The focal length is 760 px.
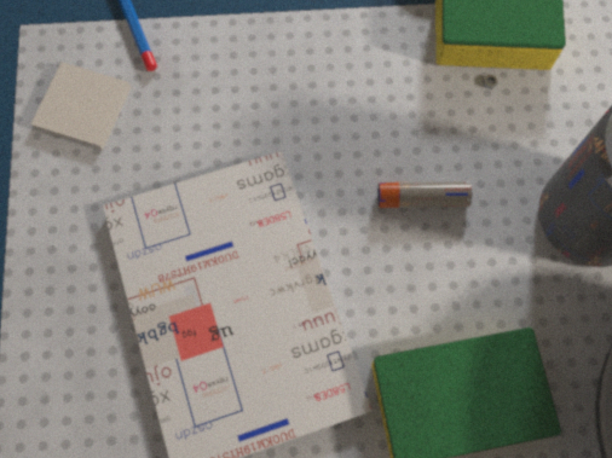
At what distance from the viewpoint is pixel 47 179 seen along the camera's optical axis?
551 millimetres

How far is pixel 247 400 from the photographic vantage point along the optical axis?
49.3 centimetres

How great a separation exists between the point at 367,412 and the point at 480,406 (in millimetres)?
72

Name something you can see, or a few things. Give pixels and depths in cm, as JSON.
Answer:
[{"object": "book", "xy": [232, 314], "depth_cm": 51.0}, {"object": "battery", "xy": [425, 195], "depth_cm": 52.6}, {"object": "tile", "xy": [81, 105], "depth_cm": 55.9}, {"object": "sponge", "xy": [500, 22], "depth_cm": 54.4}]

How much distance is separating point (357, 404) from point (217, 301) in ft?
0.379

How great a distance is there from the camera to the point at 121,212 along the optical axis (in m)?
0.532

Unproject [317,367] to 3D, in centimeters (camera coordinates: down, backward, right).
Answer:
(9.1, -49.9, 0.8)

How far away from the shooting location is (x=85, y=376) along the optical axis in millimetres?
509

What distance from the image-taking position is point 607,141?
41.4 cm

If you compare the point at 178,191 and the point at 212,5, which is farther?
the point at 212,5

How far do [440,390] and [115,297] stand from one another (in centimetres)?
22.8

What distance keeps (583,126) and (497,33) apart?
97 millimetres

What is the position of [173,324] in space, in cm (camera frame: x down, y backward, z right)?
(6.4, -50.8, -8.8)

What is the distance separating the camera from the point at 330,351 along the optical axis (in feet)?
1.647

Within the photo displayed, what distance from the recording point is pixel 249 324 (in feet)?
1.666

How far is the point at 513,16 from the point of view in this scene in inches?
21.48
